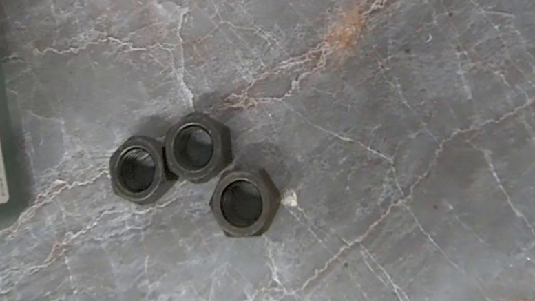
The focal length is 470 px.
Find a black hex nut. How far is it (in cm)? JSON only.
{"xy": [139, 169], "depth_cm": 17.3}
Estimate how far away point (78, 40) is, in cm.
18.7
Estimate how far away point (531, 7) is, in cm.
15.3
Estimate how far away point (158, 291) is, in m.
0.17
